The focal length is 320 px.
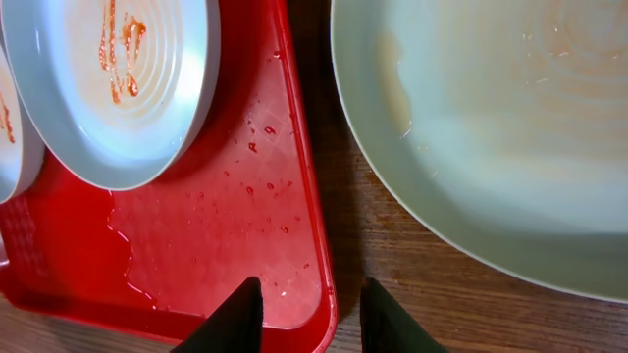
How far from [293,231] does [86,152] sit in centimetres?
16.4

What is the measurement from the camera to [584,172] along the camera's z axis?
11.1 centimetres

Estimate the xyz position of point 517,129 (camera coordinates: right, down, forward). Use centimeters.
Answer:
(7.7, -1.7, 11.8)

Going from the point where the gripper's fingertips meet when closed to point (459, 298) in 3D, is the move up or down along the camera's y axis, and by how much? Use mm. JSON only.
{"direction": "down", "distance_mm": 20}

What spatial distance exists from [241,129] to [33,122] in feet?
0.544

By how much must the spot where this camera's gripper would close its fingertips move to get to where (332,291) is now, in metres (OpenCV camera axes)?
(0.010, 0.021, 0.057)

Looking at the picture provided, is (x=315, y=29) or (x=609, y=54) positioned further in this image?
(x=315, y=29)

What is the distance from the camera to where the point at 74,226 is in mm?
271

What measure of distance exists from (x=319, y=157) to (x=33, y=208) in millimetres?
301

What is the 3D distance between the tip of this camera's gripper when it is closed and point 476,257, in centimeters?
6.3

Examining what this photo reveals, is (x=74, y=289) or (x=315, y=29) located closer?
(x=315, y=29)

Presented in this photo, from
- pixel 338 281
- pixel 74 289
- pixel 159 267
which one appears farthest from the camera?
pixel 74 289

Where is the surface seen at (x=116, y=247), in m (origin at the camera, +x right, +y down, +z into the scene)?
(-0.153, 0.057, 0.249)

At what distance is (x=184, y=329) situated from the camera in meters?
0.219

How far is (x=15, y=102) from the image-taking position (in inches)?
10.29

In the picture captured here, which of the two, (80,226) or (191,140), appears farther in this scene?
(80,226)

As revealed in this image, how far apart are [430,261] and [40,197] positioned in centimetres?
33.1

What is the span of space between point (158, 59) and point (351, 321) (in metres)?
0.182

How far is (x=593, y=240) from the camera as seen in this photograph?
112 mm

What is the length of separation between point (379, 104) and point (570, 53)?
0.066 metres

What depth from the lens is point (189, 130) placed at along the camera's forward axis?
0.530ft

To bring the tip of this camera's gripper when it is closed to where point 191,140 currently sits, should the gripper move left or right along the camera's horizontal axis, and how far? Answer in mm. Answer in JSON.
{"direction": "left", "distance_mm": 65}

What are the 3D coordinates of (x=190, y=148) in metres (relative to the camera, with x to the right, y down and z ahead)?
(-0.072, -0.016, 0.191)

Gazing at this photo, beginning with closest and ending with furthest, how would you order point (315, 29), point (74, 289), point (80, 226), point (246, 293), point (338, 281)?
1. point (246, 293)
2. point (315, 29)
3. point (338, 281)
4. point (80, 226)
5. point (74, 289)

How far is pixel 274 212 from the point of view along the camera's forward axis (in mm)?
174

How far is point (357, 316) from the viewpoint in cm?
16.7

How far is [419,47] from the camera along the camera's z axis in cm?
12.6
